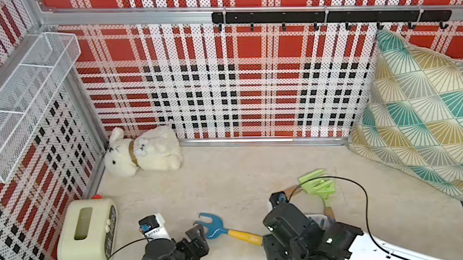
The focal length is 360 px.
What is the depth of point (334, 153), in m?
1.225
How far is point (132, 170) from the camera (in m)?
1.104
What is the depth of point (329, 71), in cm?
108.8
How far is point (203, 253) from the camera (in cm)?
81.8
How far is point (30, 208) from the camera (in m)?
0.897
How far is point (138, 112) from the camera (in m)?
1.206
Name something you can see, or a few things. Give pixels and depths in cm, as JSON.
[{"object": "white plush dog toy", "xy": [159, 148], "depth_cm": 106.7}, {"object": "cream toy radio", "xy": [86, 240], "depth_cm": 88.9}]
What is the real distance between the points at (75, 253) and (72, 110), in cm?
46.6
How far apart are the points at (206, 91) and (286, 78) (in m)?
0.256
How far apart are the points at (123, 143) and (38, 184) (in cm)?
27.1
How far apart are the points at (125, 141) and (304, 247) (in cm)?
75.9
